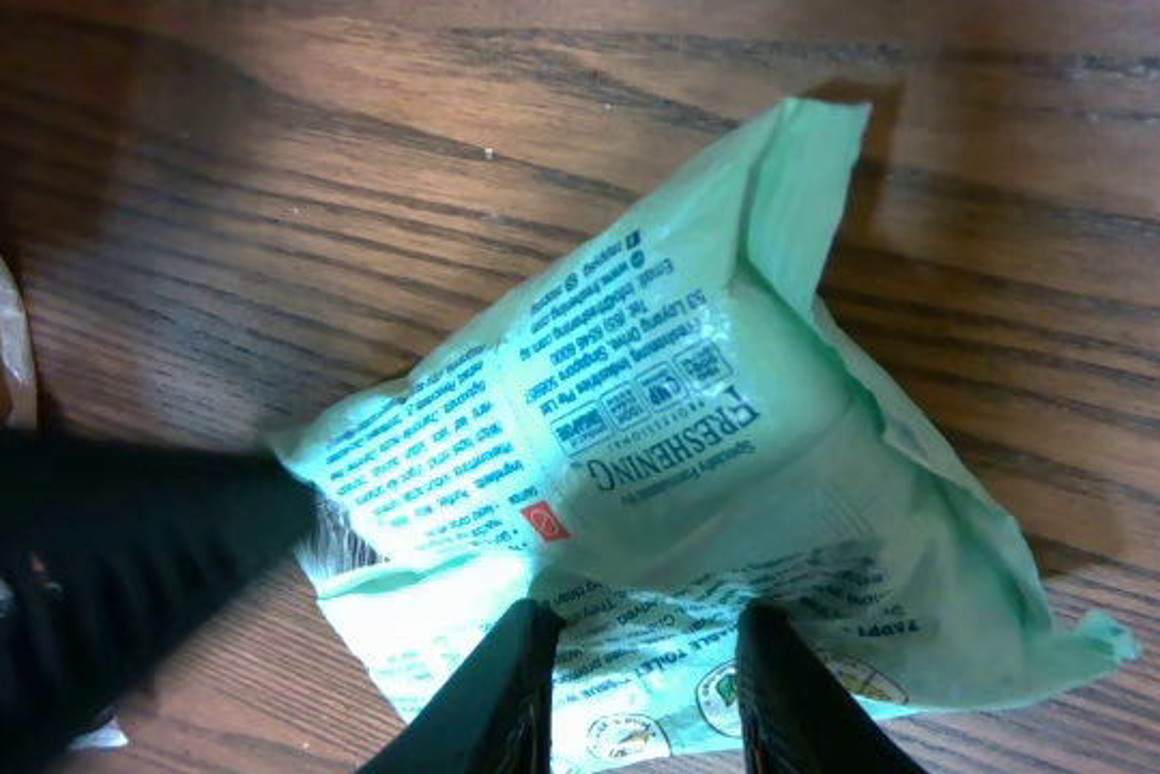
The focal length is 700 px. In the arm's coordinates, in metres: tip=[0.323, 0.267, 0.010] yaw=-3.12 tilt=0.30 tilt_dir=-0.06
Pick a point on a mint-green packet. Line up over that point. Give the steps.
Mint-green packet: pixel (649, 459)
Going straight down, the gripper lands at: (662, 639)
Gap right in the image ≈ 0.002 m
Gap up in the image ≈ 0.033 m
Image right, in the arm's axes = (cos(yaw), sin(yaw)) = (cos(-3.12), sin(-3.12)) = (-1.000, -0.022)
Image up, in the arm's axes = (-sin(yaw), cos(yaw)) = (0.022, -1.000)
Move = gap right × image right + gap up × image up = 0.002 × (-1.000, -0.022) + 0.033 × (0.022, -1.000) = (-0.001, -0.033) m
Target = tip + move = (0.323, 0.267) + (-0.001, -0.033) = (0.322, 0.234) m
Distance to move = √((-0.001)² + (-0.033)²) = 0.033 m
Already lined up (within 0.02 m)? 0.033 ≥ 0.02, so no
